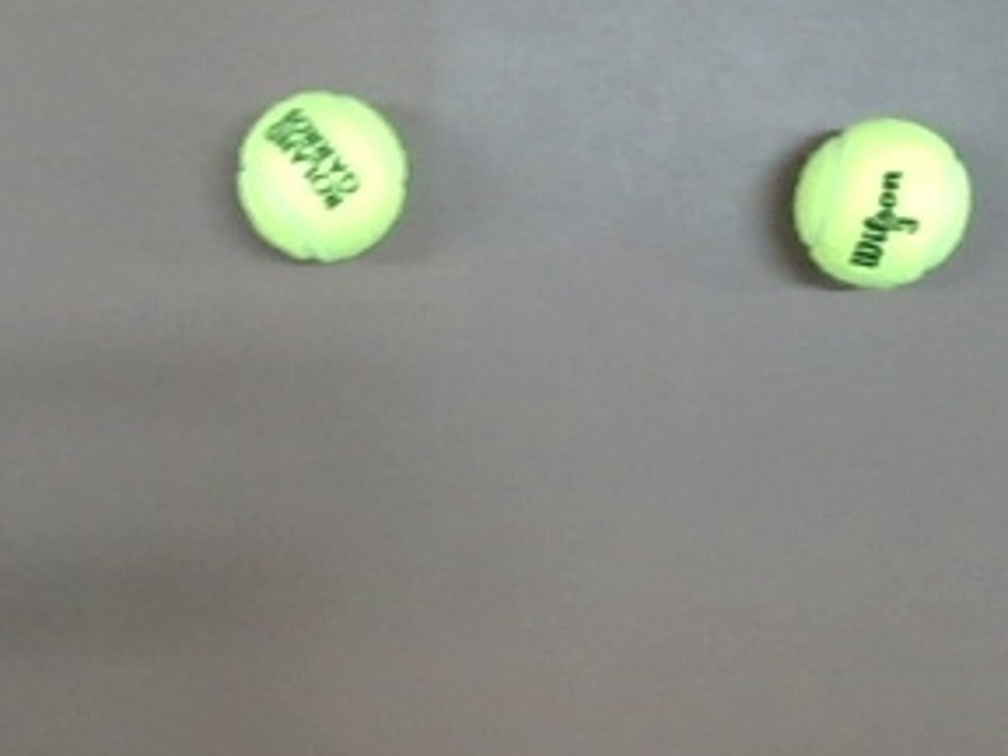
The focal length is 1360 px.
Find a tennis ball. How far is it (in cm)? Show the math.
Position in the image: (327, 159)
Endpoints: (322, 92), (322, 260)
Size in the image = 260 − 92 = 168 px
Physical size ≈ 6.6 cm
Depth = focal length × physical size / size in the image = 1360 × 6.6 / 168 = 53.4 cm
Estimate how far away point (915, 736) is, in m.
0.639
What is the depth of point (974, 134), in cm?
58.7
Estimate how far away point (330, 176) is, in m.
0.534
